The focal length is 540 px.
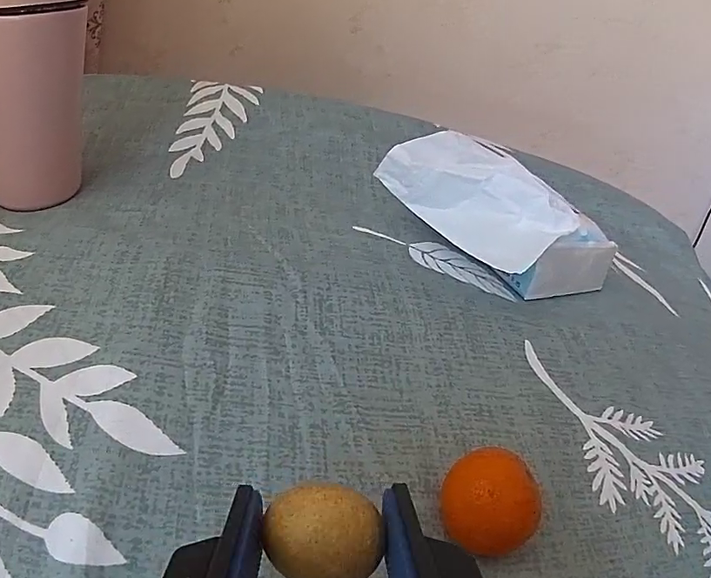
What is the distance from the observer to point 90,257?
255mm

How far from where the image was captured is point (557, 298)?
13.41 inches

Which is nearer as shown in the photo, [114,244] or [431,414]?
[431,414]

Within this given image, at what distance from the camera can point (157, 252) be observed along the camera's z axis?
0.271 m

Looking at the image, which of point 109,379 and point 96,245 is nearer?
point 109,379

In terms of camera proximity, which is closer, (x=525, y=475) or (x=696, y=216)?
(x=525, y=475)

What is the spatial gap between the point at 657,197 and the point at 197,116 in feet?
3.899

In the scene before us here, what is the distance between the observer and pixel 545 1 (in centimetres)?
93.8

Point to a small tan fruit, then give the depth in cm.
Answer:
(321,534), 10.4 cm

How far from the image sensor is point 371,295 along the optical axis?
0.928 feet

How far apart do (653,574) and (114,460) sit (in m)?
0.223

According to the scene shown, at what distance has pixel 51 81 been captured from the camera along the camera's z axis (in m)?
0.258

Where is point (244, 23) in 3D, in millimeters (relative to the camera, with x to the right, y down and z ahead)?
(-198, -512, 917)

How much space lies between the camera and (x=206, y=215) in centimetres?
31.4

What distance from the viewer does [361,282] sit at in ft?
0.954

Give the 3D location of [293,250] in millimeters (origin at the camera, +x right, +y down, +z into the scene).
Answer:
(-35, -22, 304)

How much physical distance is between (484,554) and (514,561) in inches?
0.77
